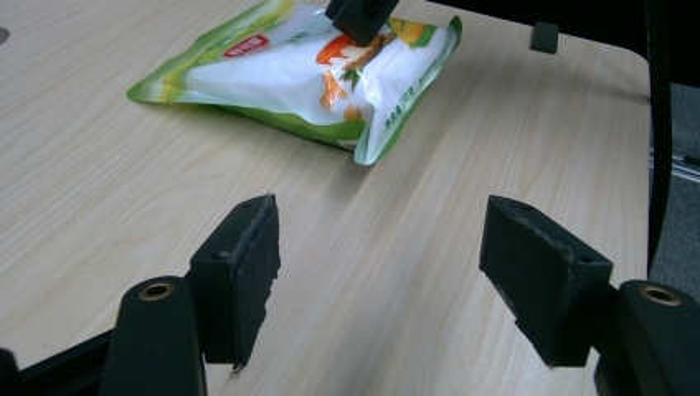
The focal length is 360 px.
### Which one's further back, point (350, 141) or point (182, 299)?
Point (350, 141).

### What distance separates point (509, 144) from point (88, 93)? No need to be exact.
About 30 centimetres.

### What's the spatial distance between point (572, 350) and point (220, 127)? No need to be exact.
About 23 centimetres.

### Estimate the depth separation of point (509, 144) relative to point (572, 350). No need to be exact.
About 16 centimetres.

